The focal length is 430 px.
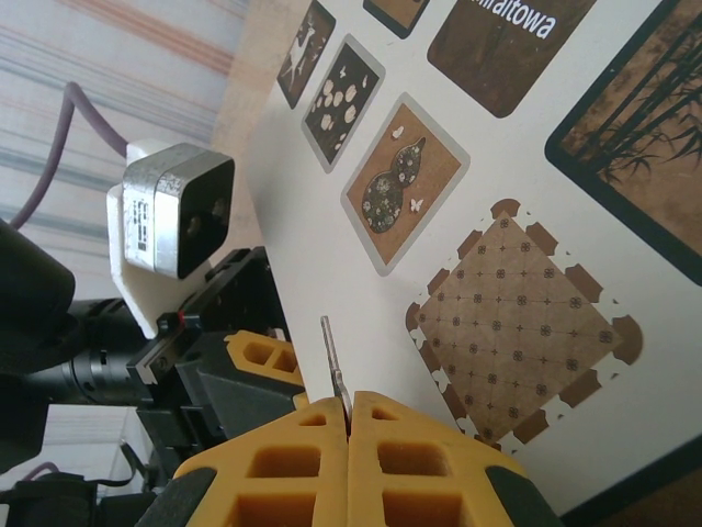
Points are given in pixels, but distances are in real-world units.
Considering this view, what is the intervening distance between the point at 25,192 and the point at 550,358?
2.282 ft

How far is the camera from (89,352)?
202 millimetres

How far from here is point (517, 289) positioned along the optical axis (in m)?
0.081

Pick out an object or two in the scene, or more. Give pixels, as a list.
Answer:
- key (331, 357)

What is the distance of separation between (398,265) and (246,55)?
21.16 inches

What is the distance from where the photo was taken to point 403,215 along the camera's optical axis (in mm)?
112

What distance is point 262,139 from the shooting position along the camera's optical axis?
206 mm

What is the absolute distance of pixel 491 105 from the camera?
0.307ft

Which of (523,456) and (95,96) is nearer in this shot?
(523,456)

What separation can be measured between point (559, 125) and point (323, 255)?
0.267 ft

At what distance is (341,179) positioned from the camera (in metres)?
0.140

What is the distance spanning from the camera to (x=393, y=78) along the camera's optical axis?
0.414ft

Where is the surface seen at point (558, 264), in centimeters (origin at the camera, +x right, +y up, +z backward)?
(3.7, -0.1, -7.5)

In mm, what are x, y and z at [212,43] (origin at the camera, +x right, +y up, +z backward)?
(-204, 325, -642)

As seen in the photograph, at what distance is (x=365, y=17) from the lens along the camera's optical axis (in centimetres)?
14.6

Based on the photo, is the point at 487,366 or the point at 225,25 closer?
the point at 487,366

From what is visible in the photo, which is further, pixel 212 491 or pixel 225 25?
pixel 225 25

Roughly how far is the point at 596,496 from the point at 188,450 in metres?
0.153
